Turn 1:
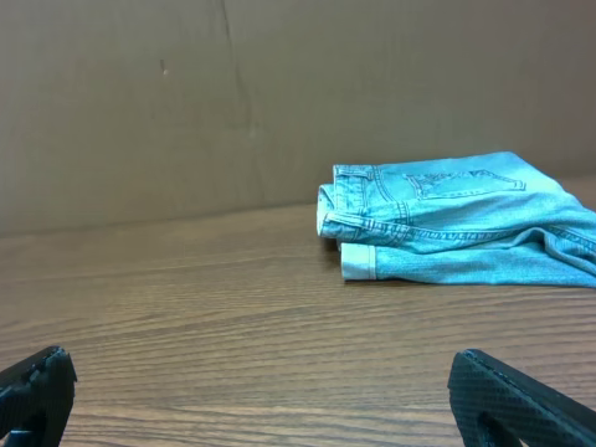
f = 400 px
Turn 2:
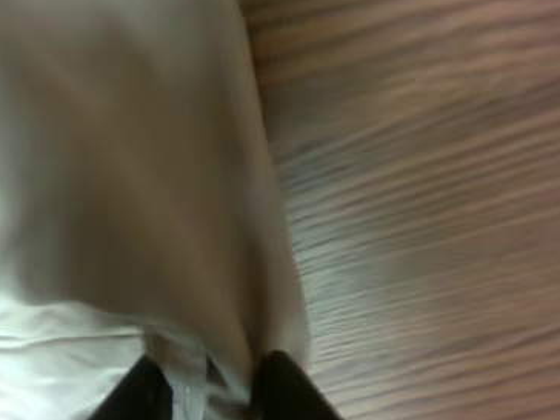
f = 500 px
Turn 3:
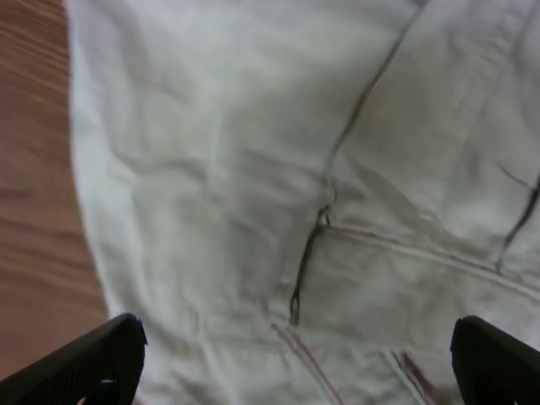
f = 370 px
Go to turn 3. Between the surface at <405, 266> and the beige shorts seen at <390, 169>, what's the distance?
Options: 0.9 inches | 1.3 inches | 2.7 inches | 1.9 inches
1.9 inches
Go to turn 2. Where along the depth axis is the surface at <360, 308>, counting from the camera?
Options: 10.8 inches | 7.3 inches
7.3 inches
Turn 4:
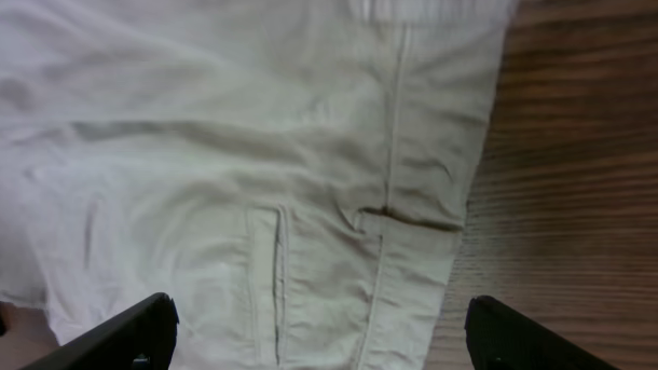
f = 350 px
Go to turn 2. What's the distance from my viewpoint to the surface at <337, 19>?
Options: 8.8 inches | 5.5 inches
5.5 inches
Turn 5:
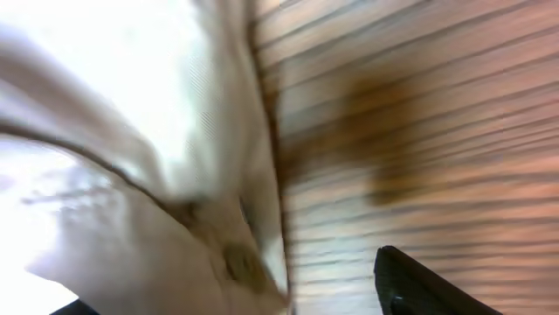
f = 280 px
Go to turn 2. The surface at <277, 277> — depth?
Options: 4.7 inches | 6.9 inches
6.9 inches
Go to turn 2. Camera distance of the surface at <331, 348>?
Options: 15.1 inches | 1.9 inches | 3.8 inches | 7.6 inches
7.6 inches
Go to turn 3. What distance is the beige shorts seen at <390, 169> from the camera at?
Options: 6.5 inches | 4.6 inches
6.5 inches
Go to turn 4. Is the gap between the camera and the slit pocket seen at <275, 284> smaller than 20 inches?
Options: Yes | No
Yes
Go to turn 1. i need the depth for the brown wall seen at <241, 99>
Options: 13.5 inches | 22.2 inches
22.2 inches
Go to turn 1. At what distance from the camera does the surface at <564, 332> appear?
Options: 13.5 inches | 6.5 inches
13.5 inches
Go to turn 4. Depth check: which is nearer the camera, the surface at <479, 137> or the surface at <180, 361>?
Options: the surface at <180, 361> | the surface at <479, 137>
the surface at <479, 137>
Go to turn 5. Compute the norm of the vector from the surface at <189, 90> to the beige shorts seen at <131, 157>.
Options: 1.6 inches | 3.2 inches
1.6 inches
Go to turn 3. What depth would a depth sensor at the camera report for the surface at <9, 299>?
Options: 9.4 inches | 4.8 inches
9.4 inches
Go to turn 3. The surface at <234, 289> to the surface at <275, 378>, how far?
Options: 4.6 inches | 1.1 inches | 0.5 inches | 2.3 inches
2.3 inches
